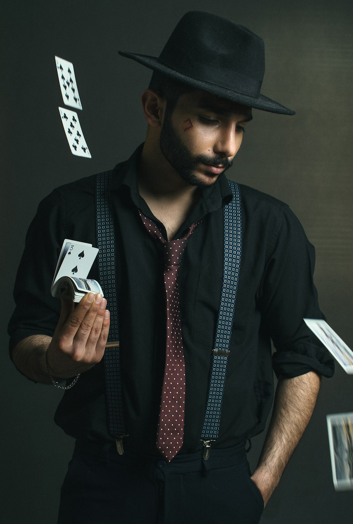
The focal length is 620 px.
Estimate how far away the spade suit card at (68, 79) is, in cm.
178.5
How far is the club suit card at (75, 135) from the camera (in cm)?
176.7
